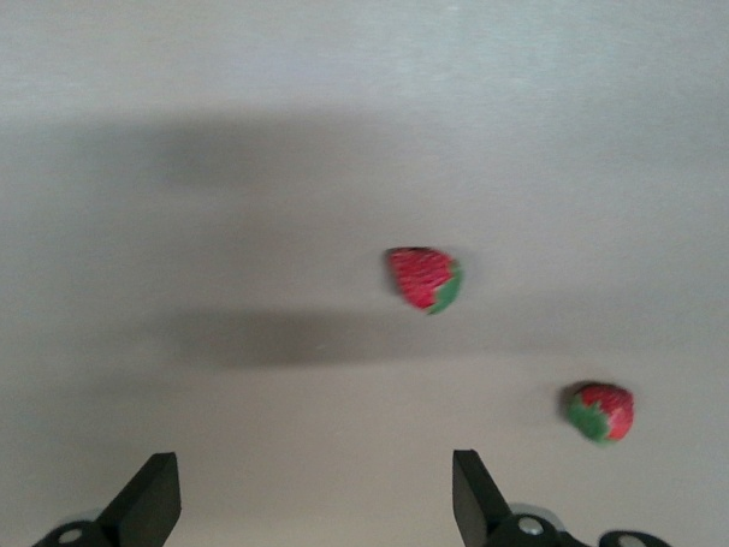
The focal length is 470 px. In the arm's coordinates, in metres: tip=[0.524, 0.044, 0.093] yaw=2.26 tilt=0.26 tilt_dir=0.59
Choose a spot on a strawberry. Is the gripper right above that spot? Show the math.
Strawberry: at (428, 277)
Going straight down, the gripper lands at: (330, 330)
Error right in the picture ≈ 0.050 m
Error up in the picture ≈ 0.038 m
Picture right, in the arm's axes = (cos(yaw), sin(yaw)) = (cos(2.26), sin(2.26)) = (-0.636, 0.772)
Picture up, in the arm's axes = (-sin(yaw), cos(yaw)) = (-0.772, -0.636)
Move = error right * picture right + error up * picture up = 0.050 * (-0.636, 0.772) + 0.038 * (-0.772, -0.636) = (-0.061, 0.014) m
Goal = tip + move = (0.524, 0.044) + (-0.061, 0.014) = (0.463, 0.058) m
Length of the move = sqrt((-0.061)^2 + 0.014^2) = 0.063 m
Lined up (within 0.02 m)? 0.063 >= 0.02, so no
